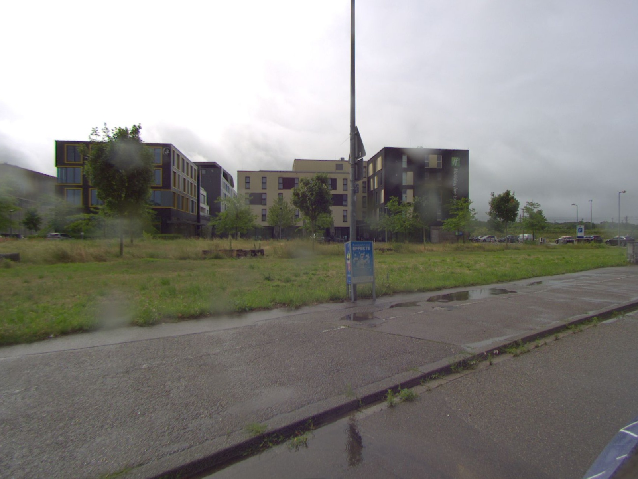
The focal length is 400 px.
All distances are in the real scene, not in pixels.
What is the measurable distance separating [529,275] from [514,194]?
98.5 ft

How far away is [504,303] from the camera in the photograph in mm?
8215

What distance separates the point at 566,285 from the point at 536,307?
441 centimetres

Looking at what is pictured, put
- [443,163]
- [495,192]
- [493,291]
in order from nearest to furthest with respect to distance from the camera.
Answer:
[493,291] < [495,192] < [443,163]

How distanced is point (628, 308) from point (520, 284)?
3.20m

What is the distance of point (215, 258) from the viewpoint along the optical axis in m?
21.2

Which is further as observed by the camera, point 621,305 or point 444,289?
point 444,289

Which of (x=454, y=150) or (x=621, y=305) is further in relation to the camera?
(x=454, y=150)

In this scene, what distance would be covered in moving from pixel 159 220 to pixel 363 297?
62.4 meters

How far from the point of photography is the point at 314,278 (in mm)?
12069

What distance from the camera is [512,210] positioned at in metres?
39.3

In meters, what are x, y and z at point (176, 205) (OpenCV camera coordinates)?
(-24.83, -5.64, 68.44)

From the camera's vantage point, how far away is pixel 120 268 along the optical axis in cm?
1542

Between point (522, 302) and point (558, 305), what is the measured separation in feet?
2.21

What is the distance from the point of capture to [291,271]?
14.0m

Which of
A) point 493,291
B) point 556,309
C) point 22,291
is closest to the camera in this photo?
point 556,309

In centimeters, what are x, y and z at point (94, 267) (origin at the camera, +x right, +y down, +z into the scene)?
(-888, 106, 1559)

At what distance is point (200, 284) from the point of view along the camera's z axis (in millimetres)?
10303

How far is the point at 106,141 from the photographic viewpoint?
18983mm

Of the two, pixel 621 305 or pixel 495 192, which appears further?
pixel 495 192

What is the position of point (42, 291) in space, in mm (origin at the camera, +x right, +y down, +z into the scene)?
(-6295, 1151, 8956)

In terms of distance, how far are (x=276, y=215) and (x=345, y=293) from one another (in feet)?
175

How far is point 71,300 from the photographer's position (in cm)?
798
